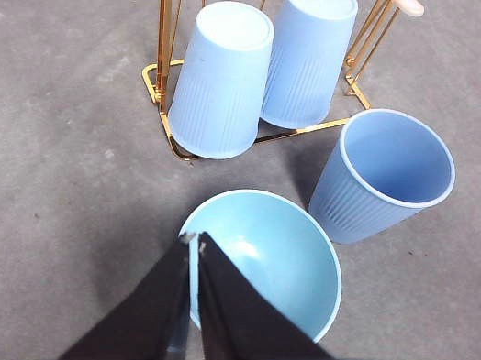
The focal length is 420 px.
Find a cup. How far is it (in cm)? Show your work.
Pixel: (352, 206)
Edge pixels: (309, 201), (440, 138)
Size in the image = √((440 - 309)² + (201 - 138)²) = 145 px
Actual size ≈ 11.6 cm
Distance = focal length × actual size / size in the image = 420 × 11.6 / 145 = 33.6 cm
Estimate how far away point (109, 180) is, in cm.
38.6
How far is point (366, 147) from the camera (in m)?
0.354
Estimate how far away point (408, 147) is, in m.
0.332
